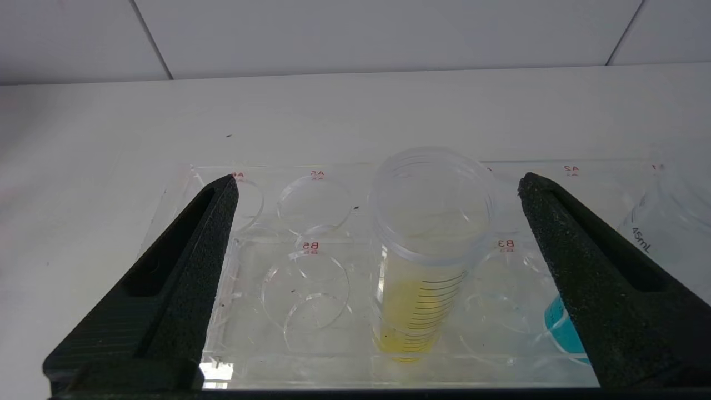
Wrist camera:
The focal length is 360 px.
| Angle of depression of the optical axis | 53° |
